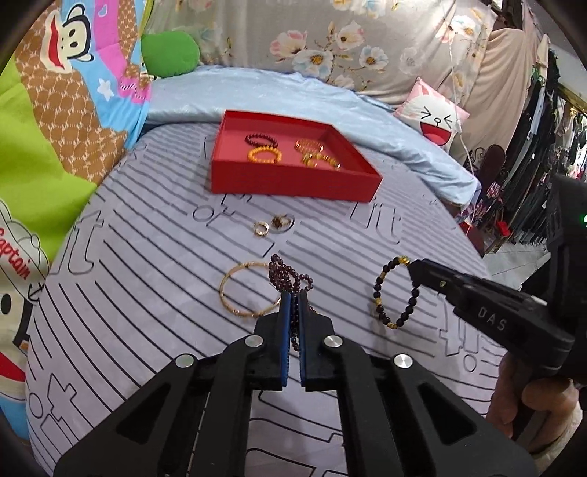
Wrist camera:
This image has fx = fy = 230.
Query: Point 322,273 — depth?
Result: 23.2 cm
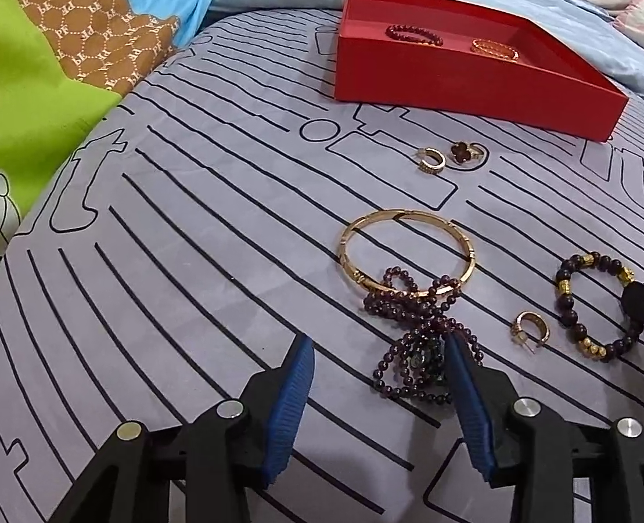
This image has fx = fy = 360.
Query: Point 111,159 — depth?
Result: 19.6 cm
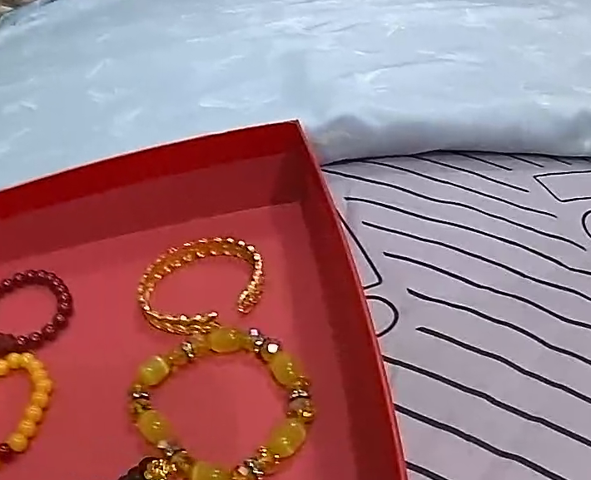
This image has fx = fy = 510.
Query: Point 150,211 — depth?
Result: 27.2 cm
